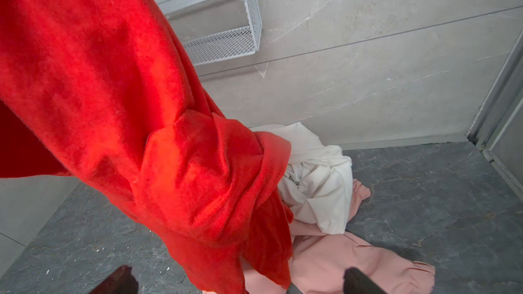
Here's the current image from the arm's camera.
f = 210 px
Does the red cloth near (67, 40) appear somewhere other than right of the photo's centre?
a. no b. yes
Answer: b. yes
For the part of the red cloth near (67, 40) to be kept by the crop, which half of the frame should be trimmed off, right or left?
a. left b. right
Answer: b. right
